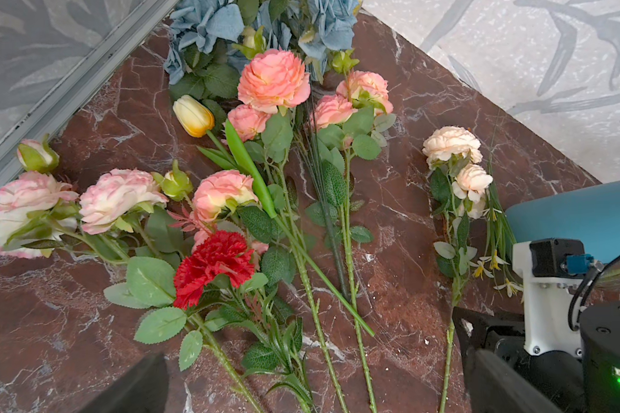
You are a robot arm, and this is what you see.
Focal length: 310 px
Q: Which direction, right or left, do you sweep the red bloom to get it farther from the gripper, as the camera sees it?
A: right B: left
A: B
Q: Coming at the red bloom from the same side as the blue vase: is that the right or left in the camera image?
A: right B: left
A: A
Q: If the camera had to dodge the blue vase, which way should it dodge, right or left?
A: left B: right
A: A
